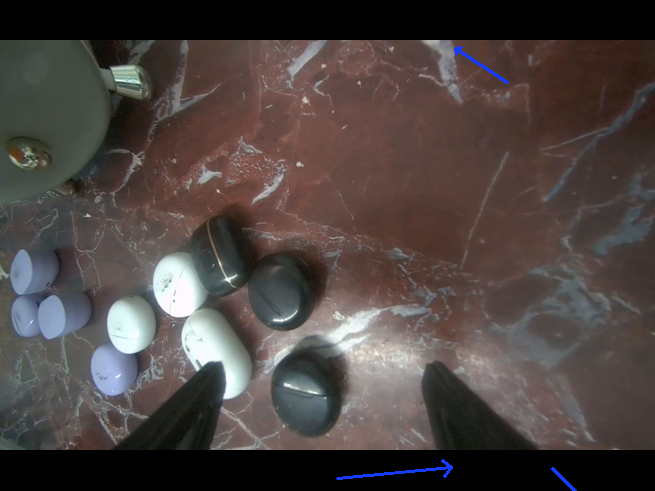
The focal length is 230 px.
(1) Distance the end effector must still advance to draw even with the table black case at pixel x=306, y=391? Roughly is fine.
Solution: 1 inch.
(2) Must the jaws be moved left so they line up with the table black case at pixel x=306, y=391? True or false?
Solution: True.
